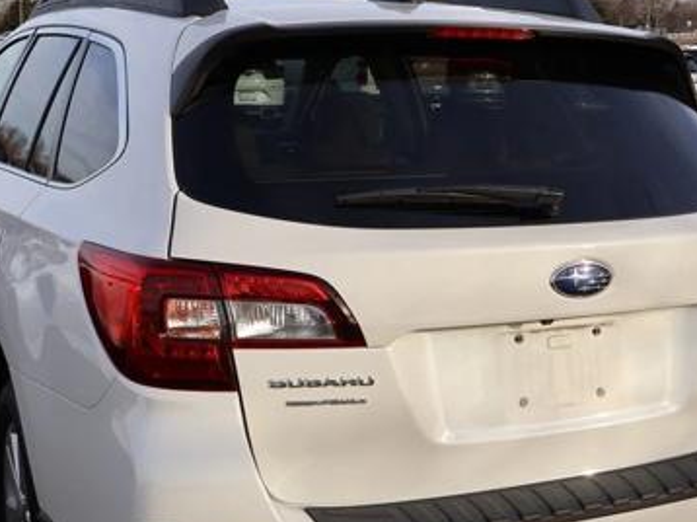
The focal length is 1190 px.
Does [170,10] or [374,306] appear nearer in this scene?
[374,306]

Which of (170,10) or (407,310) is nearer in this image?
(407,310)

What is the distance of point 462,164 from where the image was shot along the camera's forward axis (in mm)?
2738

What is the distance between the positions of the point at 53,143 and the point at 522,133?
132 cm

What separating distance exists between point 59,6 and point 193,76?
60.8 inches

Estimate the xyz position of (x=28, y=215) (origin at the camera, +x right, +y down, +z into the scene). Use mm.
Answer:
(-841, -120, 3147)

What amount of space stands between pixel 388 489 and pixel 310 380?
290 millimetres

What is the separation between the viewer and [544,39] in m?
2.97

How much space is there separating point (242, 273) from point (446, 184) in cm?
55

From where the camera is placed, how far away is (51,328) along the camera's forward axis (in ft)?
9.01

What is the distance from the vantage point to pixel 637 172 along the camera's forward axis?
9.38 feet

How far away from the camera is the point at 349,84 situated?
288 cm

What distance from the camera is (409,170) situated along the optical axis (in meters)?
2.69

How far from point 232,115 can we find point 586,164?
0.85m

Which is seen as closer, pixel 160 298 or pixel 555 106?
pixel 160 298

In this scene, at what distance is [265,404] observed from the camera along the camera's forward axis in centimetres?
236

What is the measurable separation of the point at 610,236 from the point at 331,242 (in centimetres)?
65

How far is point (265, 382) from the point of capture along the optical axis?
2366mm

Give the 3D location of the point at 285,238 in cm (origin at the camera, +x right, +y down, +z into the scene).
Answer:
(-13, -5, 241)

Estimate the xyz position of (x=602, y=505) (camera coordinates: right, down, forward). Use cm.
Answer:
(55, 53, 258)

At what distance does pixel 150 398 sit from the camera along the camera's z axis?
2.38m
